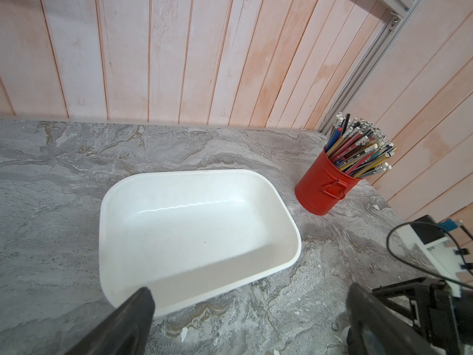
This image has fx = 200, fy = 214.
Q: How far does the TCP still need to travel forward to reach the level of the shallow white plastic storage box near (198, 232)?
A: 0.174 m
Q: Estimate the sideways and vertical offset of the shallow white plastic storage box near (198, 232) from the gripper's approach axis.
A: 0.077 m left, 0.114 m down
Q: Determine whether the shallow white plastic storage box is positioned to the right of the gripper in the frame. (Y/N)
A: N
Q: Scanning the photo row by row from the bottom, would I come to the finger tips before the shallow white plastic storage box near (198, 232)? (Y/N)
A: Y
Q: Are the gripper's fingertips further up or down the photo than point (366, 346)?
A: up
